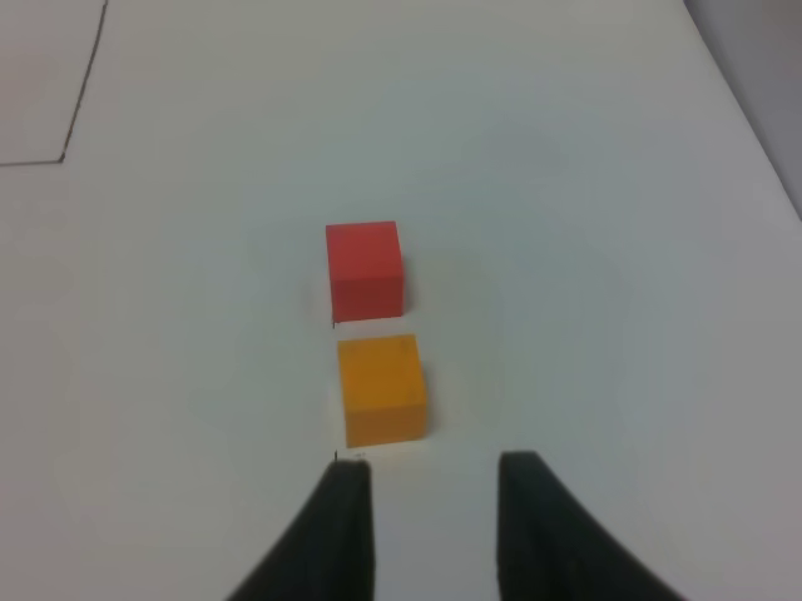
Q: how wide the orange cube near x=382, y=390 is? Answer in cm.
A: Close to 4.0 cm.
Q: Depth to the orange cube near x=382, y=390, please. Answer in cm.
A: 36.0 cm, roughly.
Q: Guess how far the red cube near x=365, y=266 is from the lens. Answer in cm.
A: 40.4 cm or so.
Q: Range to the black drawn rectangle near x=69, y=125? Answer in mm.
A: 524 mm from the camera.
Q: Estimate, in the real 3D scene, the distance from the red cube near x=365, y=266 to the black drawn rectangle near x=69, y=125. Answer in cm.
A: ~25.9 cm
